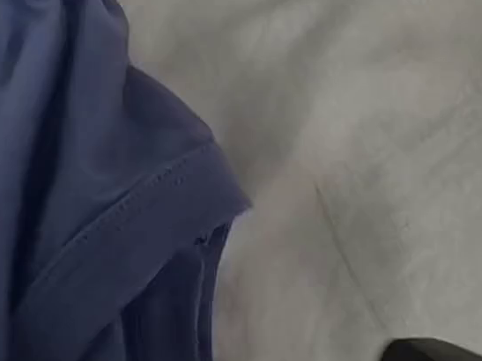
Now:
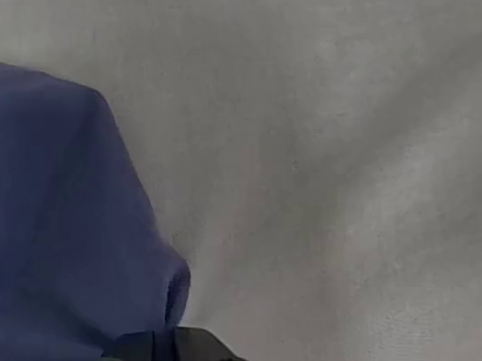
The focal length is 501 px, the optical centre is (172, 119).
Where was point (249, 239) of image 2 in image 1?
out of view
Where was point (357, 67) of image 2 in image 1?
out of view
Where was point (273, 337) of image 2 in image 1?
out of view
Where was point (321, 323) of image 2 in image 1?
out of view
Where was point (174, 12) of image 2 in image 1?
out of view
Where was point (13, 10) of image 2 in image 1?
out of view
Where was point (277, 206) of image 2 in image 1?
out of view
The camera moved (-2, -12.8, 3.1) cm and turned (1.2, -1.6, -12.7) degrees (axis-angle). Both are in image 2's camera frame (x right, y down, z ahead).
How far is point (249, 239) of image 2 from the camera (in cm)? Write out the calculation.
Match in image 1: out of view, so can't triangulate
Depth ≈ 15.8 cm
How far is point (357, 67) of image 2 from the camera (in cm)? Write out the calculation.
Match in image 1: out of view, so can't triangulate
Depth ≈ 18.5 cm
